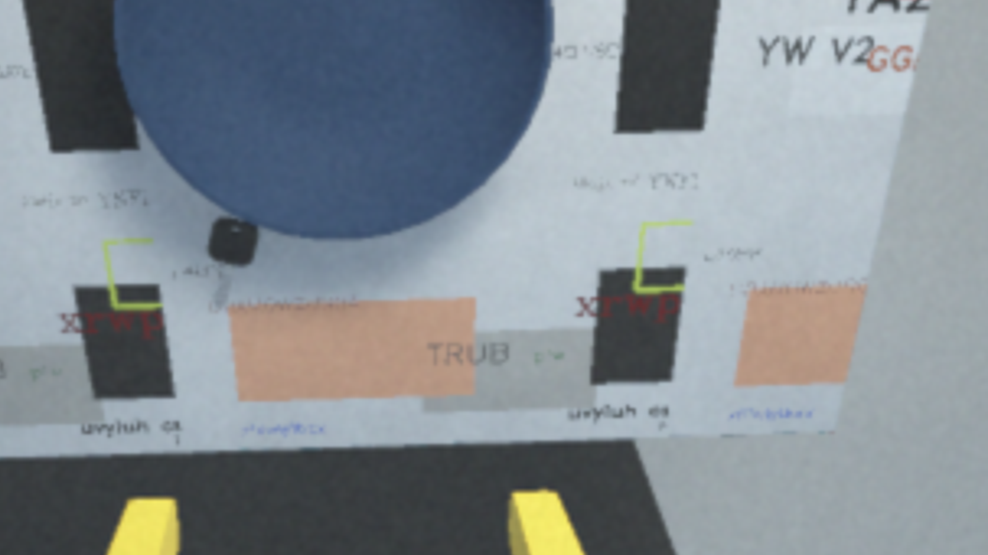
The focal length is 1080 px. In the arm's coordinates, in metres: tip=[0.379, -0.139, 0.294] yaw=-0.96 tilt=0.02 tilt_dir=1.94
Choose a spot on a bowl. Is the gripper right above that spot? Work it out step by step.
Bowl: at (334, 21)
Where the gripper would land: (351, 4)
Error right in the picture ≈ -0.007 m
Error up in the picture ≈ -0.006 m
Picture right, in the arm's axes = (cos(yaw), sin(yaw)) = (cos(-0.96), sin(-0.96)) = (0.574, -0.819)
Picture up, in the arm's axes = (-sin(yaw), cos(yaw)) = (0.819, 0.574)
Move = error right · picture right + error up · picture up = -0.007 · (0.574, -0.819) + (-0.006) · (0.819, 0.574) = (-0.009, 0.002) m
New position = tip + move = (0.379, -0.139) + (-0.009, 0.002) = (0.370, -0.137) m
Distance to move = √((-0.009)² + 0.002²) = 0.009 m
Lined up (within 0.02 m)? 0.009 < 0.02, so yes
